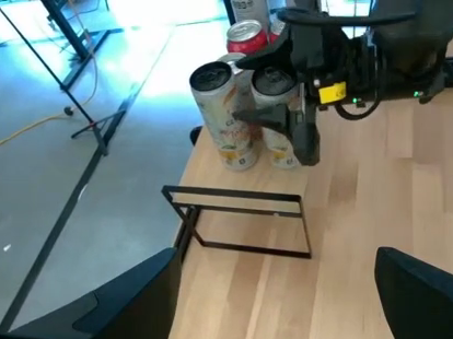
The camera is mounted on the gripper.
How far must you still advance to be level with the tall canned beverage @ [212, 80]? 35 cm
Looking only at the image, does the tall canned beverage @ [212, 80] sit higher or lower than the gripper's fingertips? higher
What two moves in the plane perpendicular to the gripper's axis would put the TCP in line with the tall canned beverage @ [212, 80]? left: 5 cm, up: 5 cm
